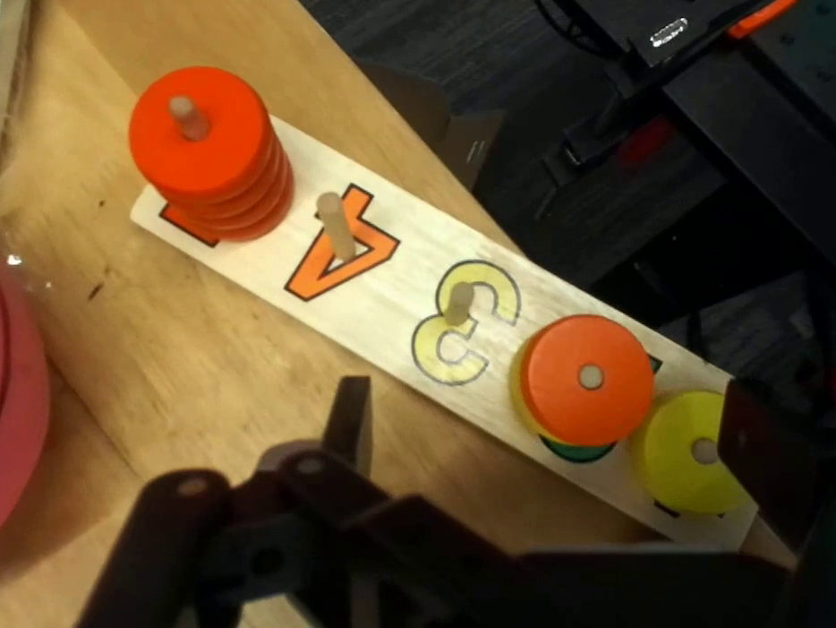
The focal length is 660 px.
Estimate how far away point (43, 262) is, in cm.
22.0
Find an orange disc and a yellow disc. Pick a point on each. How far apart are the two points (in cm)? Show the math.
Orange disc: pixel (588, 409), depth ≈ 18.0 cm
Yellow disc: pixel (681, 450), depth ≈ 18.9 cm
Difference in the image plane ≈ 3.2 cm
Depth difference = 18.9 - 18.0 = 0.9 cm
Distance = √(difference in the image plane² + depth difference²) = √(3.2² + 0.9²) = 3.3 cm
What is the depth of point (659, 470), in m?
0.19
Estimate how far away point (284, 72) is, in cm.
23.3
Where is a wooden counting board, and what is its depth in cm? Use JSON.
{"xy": [381, 314], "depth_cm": 20.6}
